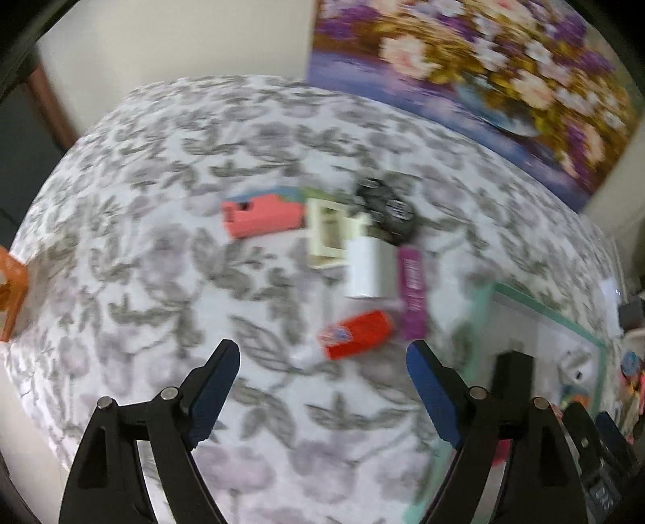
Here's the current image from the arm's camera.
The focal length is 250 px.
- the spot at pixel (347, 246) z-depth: 0.180m.
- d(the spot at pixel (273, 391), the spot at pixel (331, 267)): 0.111m.
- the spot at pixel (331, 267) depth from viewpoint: 0.208m.
